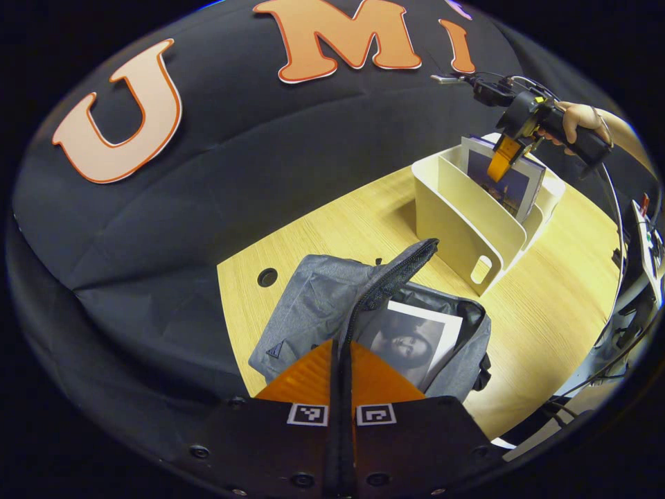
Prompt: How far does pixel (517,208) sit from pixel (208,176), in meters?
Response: About 0.624 meters apart.

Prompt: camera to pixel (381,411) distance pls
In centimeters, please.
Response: 6.0 centimeters, roughly.

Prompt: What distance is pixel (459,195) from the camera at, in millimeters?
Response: It's roughly 396 millimeters from the lens.

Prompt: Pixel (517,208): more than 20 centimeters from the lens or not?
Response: yes

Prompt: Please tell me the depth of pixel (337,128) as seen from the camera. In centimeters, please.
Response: Its depth is about 45.5 centimeters.

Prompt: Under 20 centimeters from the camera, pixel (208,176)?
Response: no

